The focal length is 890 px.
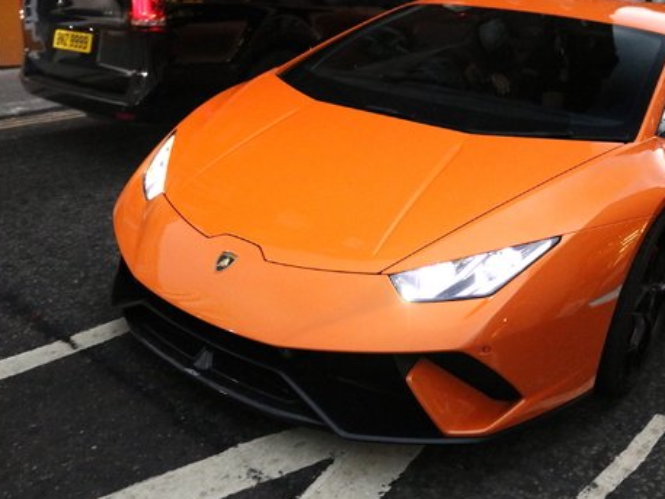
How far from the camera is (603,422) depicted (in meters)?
2.88

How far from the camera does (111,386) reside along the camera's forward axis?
294cm

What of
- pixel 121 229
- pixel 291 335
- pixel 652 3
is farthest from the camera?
pixel 652 3

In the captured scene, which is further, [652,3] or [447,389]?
[652,3]

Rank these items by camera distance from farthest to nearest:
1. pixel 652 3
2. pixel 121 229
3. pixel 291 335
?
pixel 652 3 > pixel 121 229 > pixel 291 335

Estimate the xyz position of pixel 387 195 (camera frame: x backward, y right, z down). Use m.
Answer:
(-2.72, 0.17, -0.17)

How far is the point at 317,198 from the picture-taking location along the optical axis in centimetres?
274

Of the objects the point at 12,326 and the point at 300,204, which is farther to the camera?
the point at 12,326

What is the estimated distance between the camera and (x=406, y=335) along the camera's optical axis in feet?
7.59

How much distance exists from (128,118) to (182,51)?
1.56 feet

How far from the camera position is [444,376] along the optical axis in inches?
94.1

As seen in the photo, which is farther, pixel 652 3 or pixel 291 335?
pixel 652 3

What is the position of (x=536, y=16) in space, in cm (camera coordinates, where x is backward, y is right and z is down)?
(-365, 85, -97)

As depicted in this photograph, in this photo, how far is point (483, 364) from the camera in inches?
92.9

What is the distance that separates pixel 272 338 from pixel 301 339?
8 cm

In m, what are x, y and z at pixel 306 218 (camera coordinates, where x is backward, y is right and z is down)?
(-2.64, -0.08, -0.09)

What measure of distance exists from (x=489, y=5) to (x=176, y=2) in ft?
6.06

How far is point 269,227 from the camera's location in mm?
2624

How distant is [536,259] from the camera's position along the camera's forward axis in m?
2.45

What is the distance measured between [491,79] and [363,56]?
63 cm

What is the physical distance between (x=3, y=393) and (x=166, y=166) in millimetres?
917

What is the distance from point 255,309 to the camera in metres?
2.43

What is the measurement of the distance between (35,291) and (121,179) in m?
1.64
